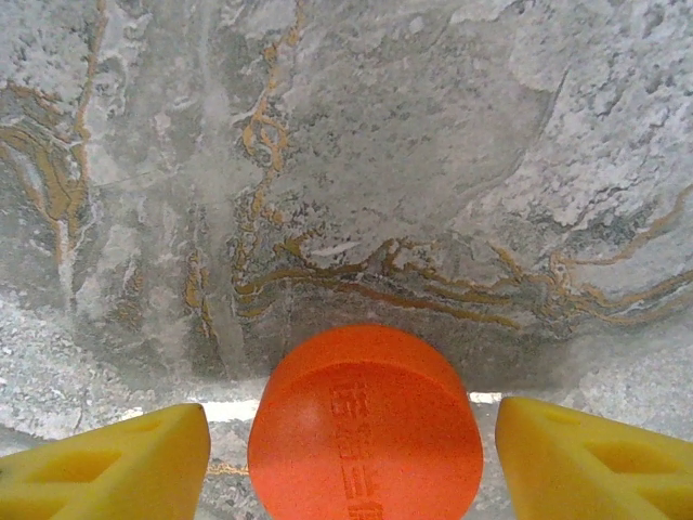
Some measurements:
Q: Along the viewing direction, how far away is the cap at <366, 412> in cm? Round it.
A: 8 cm
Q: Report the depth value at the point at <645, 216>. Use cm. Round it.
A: 9 cm
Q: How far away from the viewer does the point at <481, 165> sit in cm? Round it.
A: 9 cm
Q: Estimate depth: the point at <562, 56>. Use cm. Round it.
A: 8 cm
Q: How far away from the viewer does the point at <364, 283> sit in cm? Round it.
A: 10 cm
